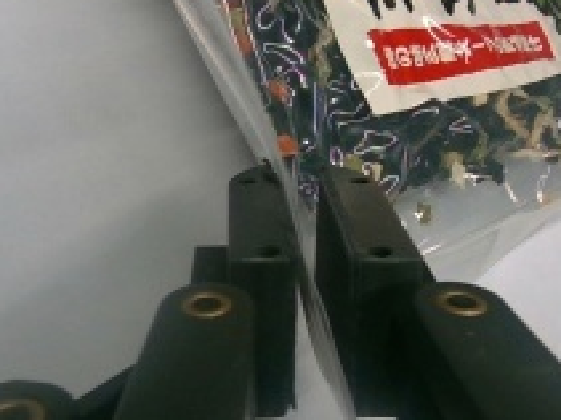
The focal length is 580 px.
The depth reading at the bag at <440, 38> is 14.0 centimeters.
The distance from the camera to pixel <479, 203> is 13.4 centimeters.
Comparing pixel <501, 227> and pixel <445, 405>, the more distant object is pixel <501, 227>.
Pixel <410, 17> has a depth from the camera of 13.5 centimeters.
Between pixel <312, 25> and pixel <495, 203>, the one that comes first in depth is pixel <312, 25>.
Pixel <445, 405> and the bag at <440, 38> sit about 10.1 centimeters from each other.
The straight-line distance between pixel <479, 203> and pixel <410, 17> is 4.6 centimeters.
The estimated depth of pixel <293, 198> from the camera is 10.3 centimeters.
